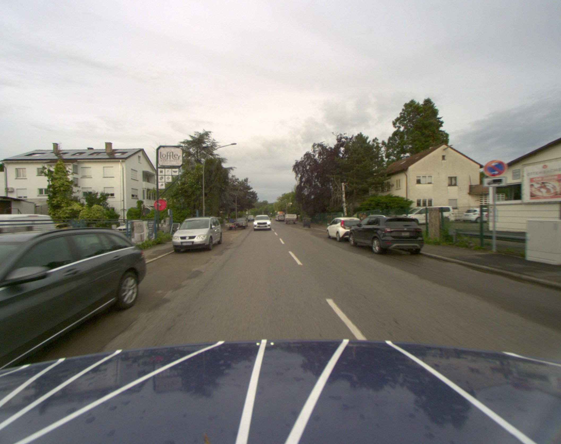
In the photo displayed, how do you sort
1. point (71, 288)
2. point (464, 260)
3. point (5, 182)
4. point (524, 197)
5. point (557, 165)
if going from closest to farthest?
1. point (71, 288)
2. point (464, 260)
3. point (557, 165)
4. point (524, 197)
5. point (5, 182)

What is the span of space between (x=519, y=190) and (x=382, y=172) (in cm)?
1714

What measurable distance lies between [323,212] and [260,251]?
101ft

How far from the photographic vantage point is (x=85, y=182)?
31.1 m

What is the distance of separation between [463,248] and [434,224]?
203 cm

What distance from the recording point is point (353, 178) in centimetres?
3438

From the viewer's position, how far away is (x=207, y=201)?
27851mm

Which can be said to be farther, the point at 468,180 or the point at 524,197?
the point at 468,180

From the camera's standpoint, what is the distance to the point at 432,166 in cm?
3034

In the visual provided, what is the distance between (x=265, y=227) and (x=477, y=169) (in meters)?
26.7

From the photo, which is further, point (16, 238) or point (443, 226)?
point (443, 226)

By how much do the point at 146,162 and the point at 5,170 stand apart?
17354 millimetres

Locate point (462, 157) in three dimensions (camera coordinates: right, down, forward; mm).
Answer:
(21704, -7769, 30522)

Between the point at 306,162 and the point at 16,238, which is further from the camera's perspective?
the point at 306,162

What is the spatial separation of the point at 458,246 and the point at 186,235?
11859 millimetres

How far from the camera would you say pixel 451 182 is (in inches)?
1220

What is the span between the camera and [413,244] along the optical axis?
952cm

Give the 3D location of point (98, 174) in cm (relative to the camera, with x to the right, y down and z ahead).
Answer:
(-2484, -640, 3118)

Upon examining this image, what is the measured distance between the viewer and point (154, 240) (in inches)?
539

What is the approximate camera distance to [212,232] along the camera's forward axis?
38.9ft

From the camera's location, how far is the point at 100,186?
31.3 meters

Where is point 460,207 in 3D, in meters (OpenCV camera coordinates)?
(21.58, -1.82, 30.77)

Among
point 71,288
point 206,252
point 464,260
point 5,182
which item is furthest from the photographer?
point 5,182
